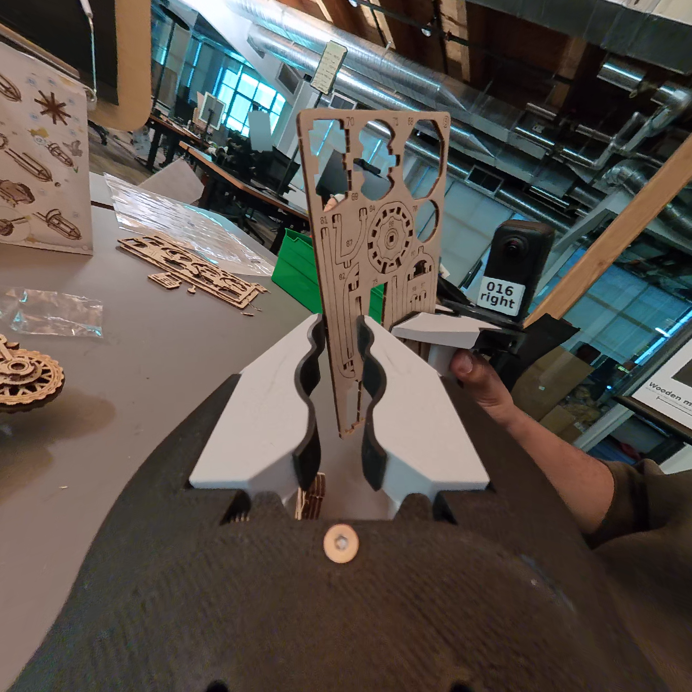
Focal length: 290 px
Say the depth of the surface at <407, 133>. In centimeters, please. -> 12.8 cm.
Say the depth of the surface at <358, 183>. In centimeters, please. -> 12.3 cm.
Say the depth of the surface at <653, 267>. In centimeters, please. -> 456.7 cm.
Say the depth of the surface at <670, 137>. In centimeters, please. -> 273.9 cm.
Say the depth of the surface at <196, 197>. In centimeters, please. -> 237.3 cm.
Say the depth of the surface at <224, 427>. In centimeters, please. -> 7.6 cm.
